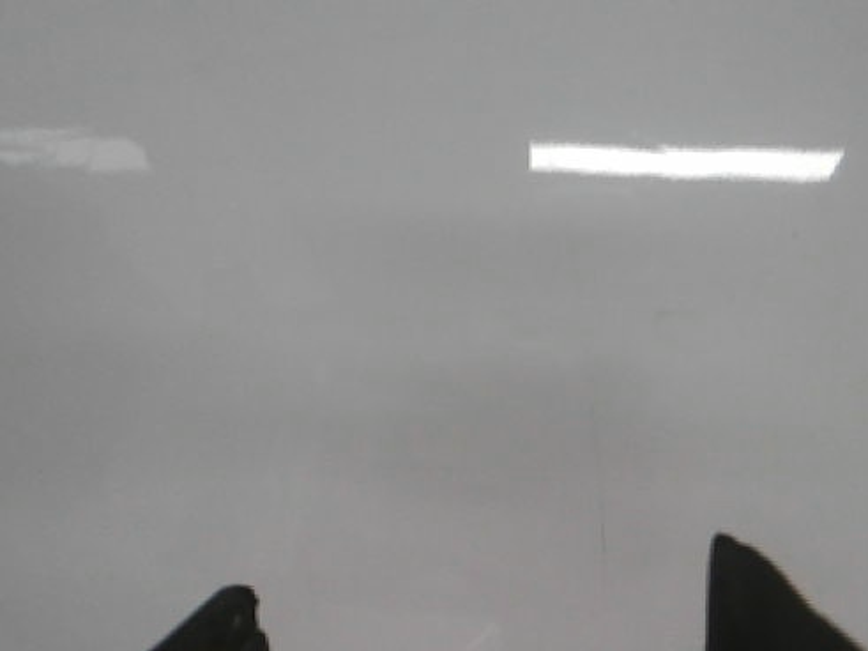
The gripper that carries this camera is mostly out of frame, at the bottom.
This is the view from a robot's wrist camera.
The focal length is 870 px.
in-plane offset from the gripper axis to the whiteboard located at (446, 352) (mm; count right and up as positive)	(-17, -33)
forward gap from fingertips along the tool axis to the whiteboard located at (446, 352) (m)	0.239
